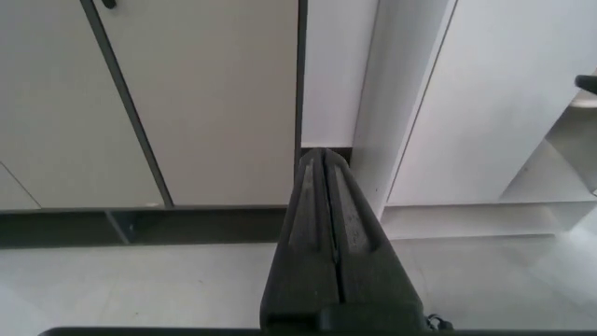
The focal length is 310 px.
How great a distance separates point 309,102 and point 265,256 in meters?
0.363

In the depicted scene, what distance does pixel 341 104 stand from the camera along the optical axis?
728mm

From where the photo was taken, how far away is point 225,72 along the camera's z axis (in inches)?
15.87

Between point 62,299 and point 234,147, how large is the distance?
18.09 inches

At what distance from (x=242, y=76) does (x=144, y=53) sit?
0.124 meters

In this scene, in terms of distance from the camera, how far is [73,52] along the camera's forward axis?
1.223 feet

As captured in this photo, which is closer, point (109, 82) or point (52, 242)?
point (109, 82)

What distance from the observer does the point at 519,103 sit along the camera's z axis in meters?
0.457

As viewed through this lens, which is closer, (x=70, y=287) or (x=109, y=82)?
(x=109, y=82)

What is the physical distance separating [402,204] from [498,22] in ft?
1.133

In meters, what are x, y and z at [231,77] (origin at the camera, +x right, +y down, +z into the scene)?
(-0.088, -0.128, 0.409)

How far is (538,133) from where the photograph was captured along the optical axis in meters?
0.501

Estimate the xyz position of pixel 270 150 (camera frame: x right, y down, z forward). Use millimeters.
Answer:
(-43, -36, 497)

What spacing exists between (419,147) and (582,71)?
238 millimetres

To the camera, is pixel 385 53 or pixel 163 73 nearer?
pixel 163 73

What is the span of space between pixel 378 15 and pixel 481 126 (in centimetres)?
29.9

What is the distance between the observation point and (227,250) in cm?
65.6

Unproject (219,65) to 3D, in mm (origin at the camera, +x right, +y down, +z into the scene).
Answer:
(-101, -139, 397)

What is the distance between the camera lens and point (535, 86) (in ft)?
1.445

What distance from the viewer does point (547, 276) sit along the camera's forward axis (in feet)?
2.119

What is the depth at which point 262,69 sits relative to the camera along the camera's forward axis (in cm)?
40.5
